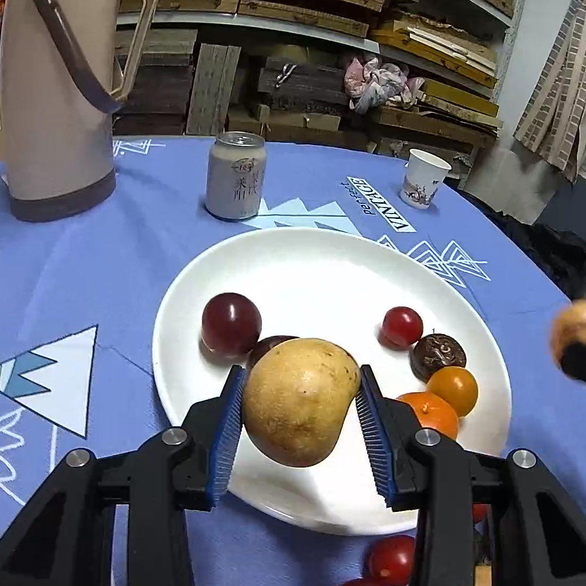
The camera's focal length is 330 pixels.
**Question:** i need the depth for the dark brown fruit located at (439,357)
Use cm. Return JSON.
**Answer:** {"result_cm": 22.7}

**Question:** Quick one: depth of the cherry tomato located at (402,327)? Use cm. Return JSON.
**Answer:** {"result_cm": 24.2}

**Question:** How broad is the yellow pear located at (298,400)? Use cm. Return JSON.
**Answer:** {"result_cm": 3.4}

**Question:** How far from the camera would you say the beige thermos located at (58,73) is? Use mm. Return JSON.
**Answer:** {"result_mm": 208}

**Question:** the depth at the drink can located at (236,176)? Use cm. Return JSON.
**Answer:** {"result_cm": 32.8}

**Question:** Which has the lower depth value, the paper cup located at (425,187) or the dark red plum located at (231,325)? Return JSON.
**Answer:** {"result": "dark red plum"}

